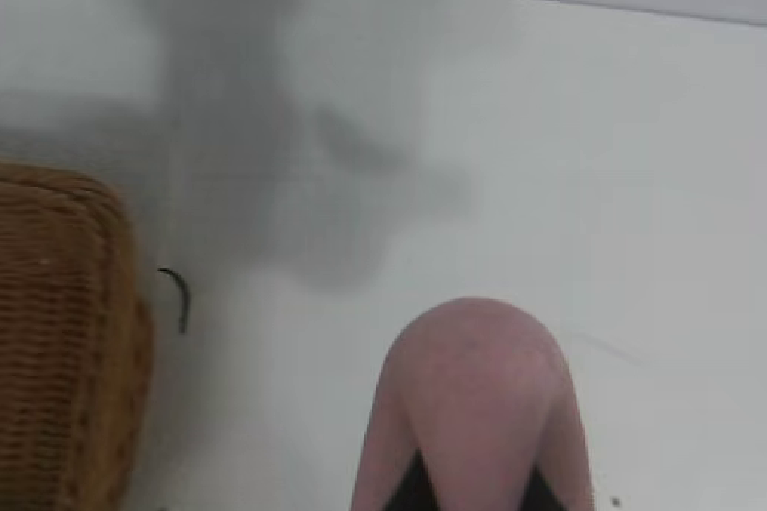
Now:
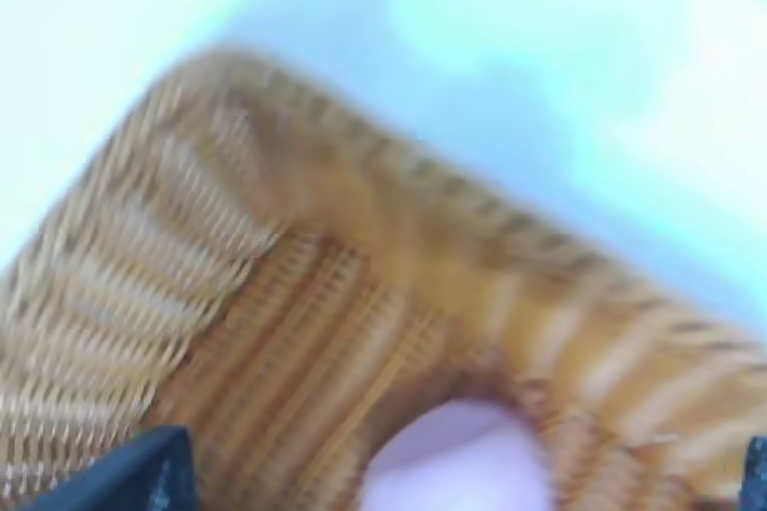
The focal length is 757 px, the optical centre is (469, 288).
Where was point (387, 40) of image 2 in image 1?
out of view
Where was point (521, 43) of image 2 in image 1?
out of view
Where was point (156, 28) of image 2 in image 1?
out of view
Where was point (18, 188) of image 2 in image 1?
out of view
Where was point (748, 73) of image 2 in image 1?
out of view
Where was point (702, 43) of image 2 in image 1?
out of view
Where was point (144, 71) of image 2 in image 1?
out of view
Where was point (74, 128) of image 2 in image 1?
out of view
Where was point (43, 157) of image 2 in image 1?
out of view
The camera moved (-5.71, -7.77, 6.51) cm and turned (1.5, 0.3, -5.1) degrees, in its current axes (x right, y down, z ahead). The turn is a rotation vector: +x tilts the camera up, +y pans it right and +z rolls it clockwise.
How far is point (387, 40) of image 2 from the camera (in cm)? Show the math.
In image 1: out of view, so can't triangulate
Estimated depth ≈ 38.2 cm
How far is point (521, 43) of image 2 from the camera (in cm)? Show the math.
In image 1: out of view, so can't triangulate
Estimated depth ≈ 38.0 cm
